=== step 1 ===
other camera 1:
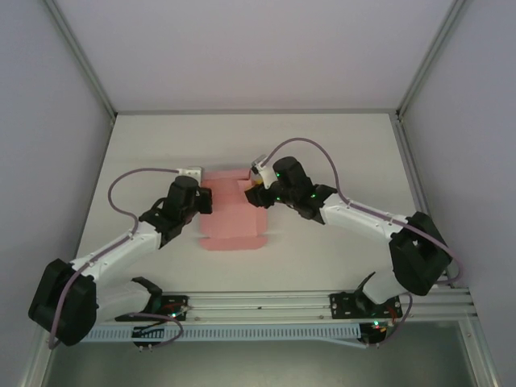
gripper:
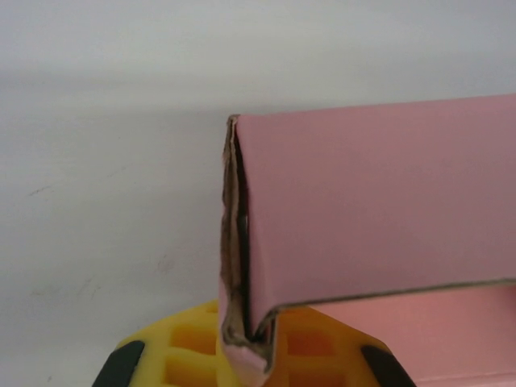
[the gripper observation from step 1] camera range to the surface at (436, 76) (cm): 34.8
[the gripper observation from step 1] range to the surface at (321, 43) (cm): 33.6
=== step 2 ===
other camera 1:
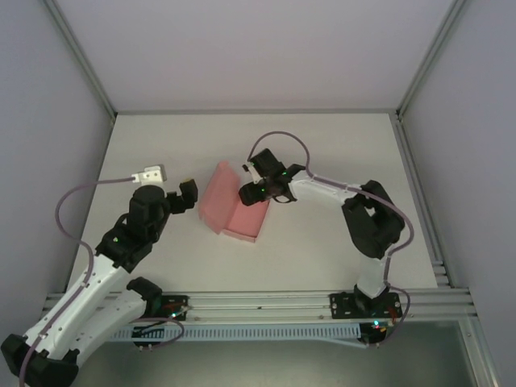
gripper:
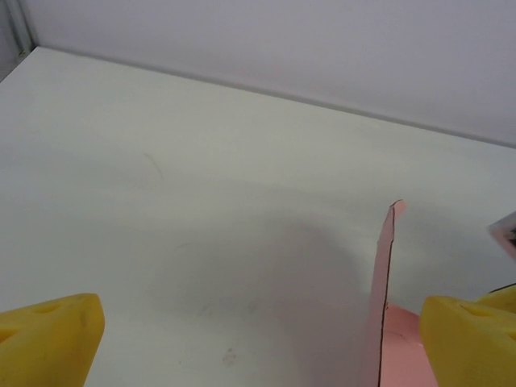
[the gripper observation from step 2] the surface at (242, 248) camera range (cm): 36.5
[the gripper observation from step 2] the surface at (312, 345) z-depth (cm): 31.3
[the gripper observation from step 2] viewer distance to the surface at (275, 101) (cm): 56.2
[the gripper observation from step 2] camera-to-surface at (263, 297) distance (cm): 33.4
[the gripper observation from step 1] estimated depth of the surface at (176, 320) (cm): 7.4
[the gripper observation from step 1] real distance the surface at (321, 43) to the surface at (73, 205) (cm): 28.5
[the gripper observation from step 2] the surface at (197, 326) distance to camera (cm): 30.2
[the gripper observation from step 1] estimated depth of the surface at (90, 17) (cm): 29.1
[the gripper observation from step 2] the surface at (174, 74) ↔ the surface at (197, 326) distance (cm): 44.7
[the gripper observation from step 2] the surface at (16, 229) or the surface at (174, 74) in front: surface at (16, 229)
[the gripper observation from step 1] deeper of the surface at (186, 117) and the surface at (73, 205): surface at (186, 117)
